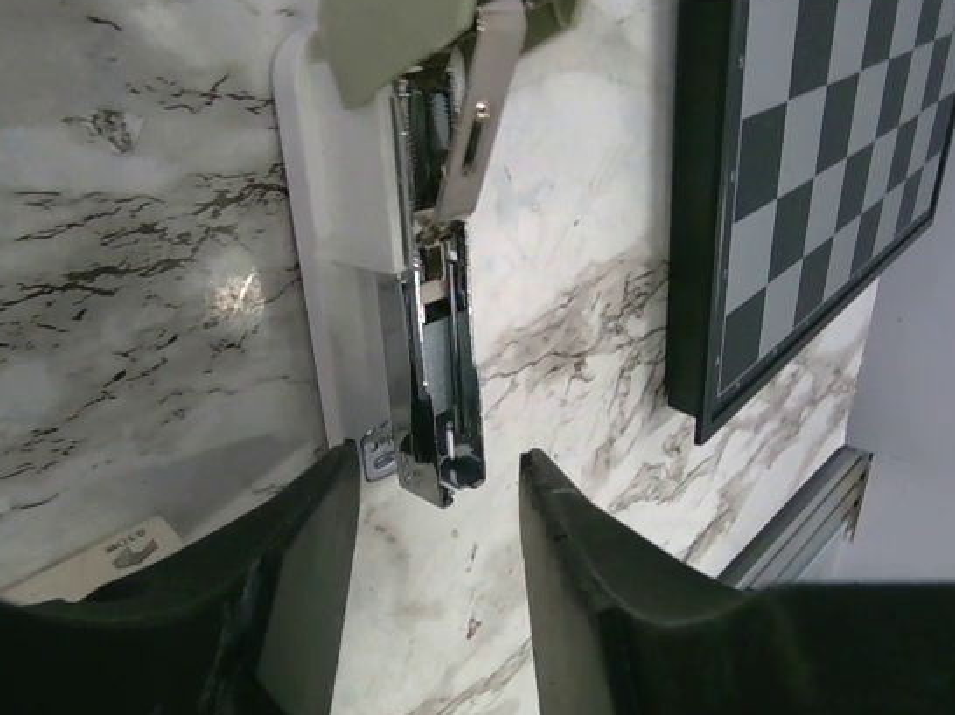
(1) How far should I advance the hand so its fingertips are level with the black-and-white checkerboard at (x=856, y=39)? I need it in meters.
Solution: Roughly 0.198 meters
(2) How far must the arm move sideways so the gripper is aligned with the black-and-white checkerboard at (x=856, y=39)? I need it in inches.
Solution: Right 6.4 inches
